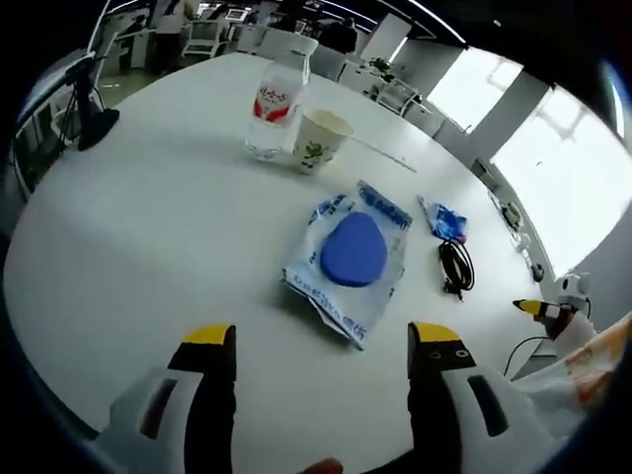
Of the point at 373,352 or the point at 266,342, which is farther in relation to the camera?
the point at 373,352

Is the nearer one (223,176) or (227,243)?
(227,243)

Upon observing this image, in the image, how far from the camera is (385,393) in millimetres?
161

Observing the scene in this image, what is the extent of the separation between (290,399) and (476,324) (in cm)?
34.8

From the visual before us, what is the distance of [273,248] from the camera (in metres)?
0.205

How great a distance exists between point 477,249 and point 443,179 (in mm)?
279

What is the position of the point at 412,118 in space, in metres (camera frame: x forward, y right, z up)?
(2.714, 1.413, 1.833)

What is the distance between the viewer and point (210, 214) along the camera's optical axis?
0.633 feet

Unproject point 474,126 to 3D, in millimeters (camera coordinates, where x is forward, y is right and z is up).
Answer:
(2218, 2295, 1637)

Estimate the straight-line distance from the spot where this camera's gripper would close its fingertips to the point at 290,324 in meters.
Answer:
0.059

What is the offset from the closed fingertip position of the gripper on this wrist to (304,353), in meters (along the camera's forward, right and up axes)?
(0.036, -0.013, -0.051)

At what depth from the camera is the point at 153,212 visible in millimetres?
162

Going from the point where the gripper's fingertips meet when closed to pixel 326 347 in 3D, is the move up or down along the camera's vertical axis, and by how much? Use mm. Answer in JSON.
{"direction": "down", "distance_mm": 51}

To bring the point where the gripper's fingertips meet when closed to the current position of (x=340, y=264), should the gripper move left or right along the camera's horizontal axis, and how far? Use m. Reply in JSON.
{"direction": "right", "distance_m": 0.021}

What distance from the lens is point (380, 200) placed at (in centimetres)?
29.5

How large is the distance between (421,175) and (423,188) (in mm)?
68

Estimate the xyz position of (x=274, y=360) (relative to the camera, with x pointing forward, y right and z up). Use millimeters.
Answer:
(146, -40, -103)

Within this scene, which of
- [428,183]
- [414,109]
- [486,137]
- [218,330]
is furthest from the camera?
[414,109]

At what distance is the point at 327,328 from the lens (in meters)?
0.182

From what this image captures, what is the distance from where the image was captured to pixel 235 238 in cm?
19.2

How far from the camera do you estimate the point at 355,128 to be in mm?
485

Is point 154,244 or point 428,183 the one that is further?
point 428,183

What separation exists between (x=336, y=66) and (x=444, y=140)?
0.924m

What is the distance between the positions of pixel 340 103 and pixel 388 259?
55.8 centimetres

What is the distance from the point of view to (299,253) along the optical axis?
0.199m

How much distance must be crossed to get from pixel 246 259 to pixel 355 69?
3184 mm

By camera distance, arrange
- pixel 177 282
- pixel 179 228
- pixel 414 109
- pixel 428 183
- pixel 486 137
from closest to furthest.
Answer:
pixel 177 282 < pixel 179 228 < pixel 428 183 < pixel 486 137 < pixel 414 109
